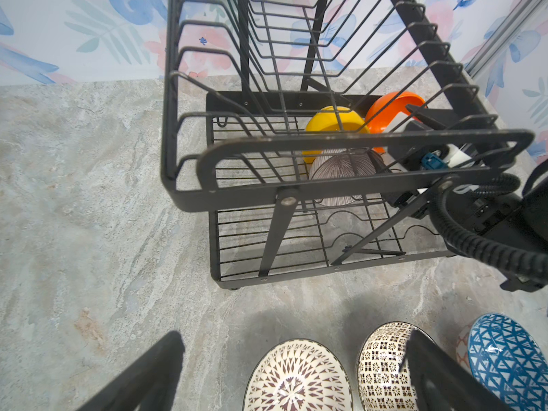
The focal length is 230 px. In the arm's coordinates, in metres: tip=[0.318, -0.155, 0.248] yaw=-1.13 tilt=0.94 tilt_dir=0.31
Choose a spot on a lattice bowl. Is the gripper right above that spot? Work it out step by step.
Lattice bowl: at (297, 377)
Spot straight below the gripper: (262, 338)
Gap right in the image: about 0.044 m
Gap up in the image: about -0.041 m
Image right, in the arm's axes = (cos(yaw), sin(yaw)) = (cos(-1.13), sin(-1.13)) = (0.427, -0.904)
Image up, in the arm's axes = (-sin(yaw), cos(yaw)) = (0.904, 0.427)
Move = gap right * image right + gap up * image up = 0.044 * (0.427, -0.904) + (-0.041) * (0.904, 0.427) = (-0.018, -0.057) m
New position = tip + move = (0.318, -0.155) + (-0.018, -0.057) = (0.300, -0.212) m
Length of the move = sqrt((-0.018)^2 + (-0.057)^2) = 0.060 m
Lined up (within 0.02 m)? 0.060 >= 0.02, so no
